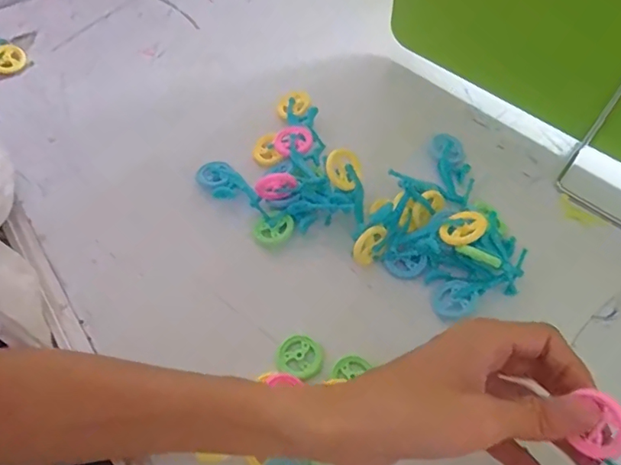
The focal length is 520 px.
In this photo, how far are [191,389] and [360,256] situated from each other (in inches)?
5.92

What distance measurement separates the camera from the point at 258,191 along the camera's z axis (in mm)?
371

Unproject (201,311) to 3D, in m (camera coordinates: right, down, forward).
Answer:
(-0.087, 0.063, 0.412)

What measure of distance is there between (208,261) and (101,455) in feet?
0.523

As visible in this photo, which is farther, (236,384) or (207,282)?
(207,282)

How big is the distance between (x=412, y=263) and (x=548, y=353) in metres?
0.119

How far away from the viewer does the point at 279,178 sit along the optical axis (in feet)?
1.212

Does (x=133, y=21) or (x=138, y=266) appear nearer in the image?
(x=138, y=266)

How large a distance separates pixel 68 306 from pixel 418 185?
25.8 cm

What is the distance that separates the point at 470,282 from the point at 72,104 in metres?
0.369

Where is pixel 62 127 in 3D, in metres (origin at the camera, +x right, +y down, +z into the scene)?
(-0.215, -0.091, 0.447)

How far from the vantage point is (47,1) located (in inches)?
20.92

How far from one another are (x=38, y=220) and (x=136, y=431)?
0.214 meters

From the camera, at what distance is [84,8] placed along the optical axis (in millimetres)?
527

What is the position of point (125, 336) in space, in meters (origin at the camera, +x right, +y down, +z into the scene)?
(-0.139, 0.078, 0.387)

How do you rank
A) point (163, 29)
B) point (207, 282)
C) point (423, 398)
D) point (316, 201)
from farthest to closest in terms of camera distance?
point (163, 29)
point (207, 282)
point (316, 201)
point (423, 398)

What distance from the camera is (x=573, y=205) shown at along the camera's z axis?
386mm

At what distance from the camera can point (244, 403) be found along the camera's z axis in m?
0.246

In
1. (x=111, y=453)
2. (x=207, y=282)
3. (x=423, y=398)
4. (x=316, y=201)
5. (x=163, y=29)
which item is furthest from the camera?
(x=163, y=29)

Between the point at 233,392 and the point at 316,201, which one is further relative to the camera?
the point at 316,201

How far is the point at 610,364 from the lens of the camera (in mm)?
345

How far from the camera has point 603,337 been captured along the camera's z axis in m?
0.344

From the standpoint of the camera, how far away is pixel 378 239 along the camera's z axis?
359mm
